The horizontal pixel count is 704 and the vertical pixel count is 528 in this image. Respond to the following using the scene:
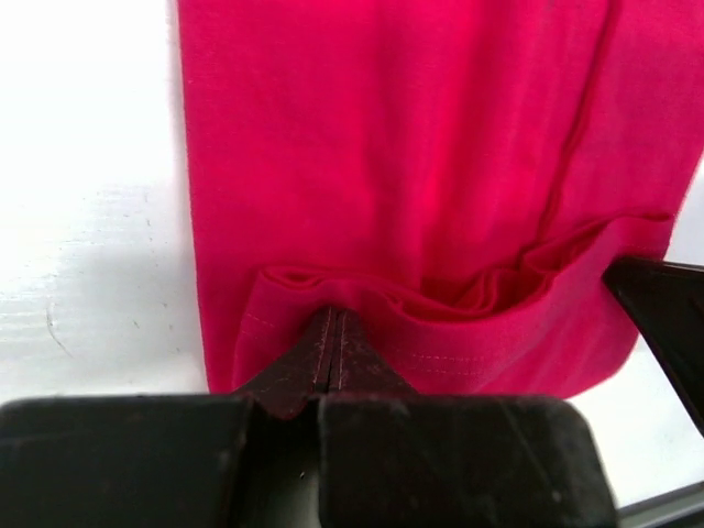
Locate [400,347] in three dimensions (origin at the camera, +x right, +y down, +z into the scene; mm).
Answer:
(15, 26, 146)

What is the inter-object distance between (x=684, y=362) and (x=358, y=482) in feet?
0.625

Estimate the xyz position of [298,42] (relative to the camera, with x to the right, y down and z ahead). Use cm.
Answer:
(-1.5, -6.2, 11.6)

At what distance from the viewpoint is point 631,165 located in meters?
0.178

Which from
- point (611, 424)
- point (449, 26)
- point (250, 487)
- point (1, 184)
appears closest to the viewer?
point (250, 487)

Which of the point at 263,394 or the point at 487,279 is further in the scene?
the point at 487,279

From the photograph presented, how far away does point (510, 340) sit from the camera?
155mm

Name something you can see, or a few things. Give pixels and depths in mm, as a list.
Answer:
- shirt [418,154]: 138 mm

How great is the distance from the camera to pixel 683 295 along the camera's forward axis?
0.553 feet

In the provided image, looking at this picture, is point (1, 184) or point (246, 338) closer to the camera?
point (1, 184)

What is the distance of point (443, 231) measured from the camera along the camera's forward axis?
15.5 centimetres

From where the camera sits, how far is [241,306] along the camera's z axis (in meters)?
0.139

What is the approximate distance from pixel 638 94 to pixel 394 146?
106 mm

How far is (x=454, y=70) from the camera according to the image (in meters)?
0.136

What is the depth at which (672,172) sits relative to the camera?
0.617 ft

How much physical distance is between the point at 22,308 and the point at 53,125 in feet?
0.170

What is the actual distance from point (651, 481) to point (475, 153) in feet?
1.127

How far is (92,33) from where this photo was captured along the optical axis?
10.0 centimetres
